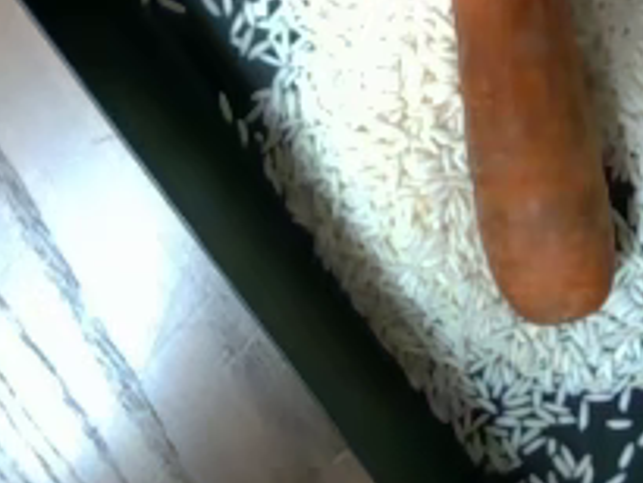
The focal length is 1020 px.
* **camera depth of pixel column 54, row 64 (centimeters):** 24.4
* **camera depth of pixel column 509, row 174 (centimeters):** 21.0
* **camera depth of pixel column 32, row 64 (centimeters):** 24.5
